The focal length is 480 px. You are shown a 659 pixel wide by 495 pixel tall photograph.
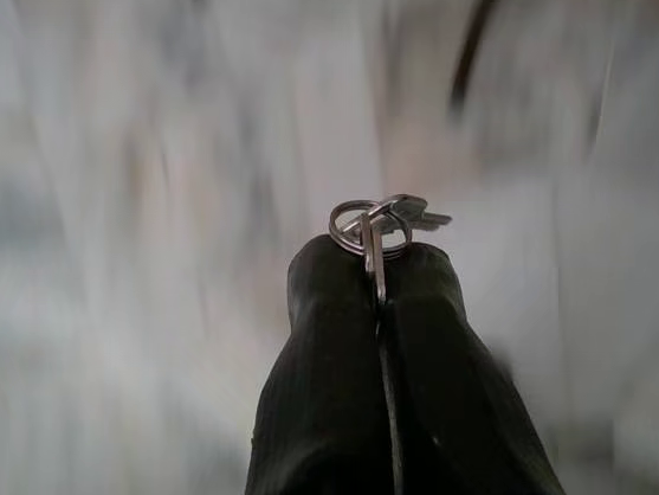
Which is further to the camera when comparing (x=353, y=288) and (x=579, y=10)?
(x=579, y=10)

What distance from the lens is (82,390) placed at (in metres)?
0.760

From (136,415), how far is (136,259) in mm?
238

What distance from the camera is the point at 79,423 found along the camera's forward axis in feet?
2.487

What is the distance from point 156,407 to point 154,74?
1.745 ft

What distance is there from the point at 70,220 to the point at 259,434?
84.0 centimetres

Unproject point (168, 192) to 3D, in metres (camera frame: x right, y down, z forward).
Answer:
(-0.255, -0.087, 0.762)

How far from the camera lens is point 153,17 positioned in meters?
0.802

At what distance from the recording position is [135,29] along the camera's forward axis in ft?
2.640

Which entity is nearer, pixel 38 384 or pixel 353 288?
pixel 353 288

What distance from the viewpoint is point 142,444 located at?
0.728 metres

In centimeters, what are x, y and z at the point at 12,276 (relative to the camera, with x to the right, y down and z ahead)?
(-52.9, 4.9, 80.2)

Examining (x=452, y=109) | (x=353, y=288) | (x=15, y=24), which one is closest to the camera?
(x=353, y=288)

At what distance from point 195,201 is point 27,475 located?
520mm

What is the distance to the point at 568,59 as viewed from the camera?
2.351ft

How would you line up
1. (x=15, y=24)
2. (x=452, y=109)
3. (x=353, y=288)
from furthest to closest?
(x=15, y=24) > (x=452, y=109) > (x=353, y=288)

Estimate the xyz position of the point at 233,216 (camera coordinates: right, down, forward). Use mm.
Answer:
(-146, -47, 732)

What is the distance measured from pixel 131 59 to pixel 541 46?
0.654m

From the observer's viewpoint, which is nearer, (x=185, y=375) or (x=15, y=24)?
(x=185, y=375)

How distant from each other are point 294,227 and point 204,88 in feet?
0.923

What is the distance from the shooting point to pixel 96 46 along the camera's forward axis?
32.00 inches

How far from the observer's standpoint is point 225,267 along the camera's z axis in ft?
2.372

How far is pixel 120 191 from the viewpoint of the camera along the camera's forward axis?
2.556 ft
